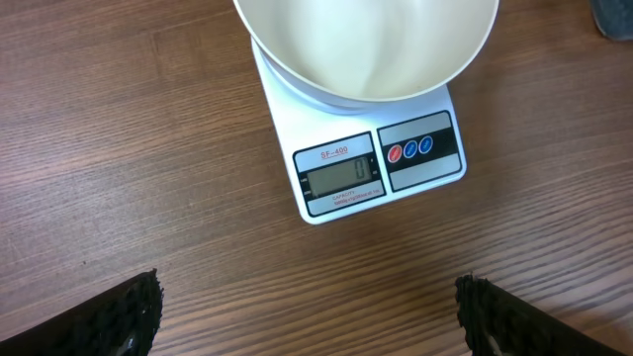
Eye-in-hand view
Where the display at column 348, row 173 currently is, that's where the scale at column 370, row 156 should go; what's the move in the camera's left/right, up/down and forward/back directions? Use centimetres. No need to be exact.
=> left by 2 cm, down by 1 cm, back by 0 cm
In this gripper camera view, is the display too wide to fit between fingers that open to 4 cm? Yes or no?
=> no
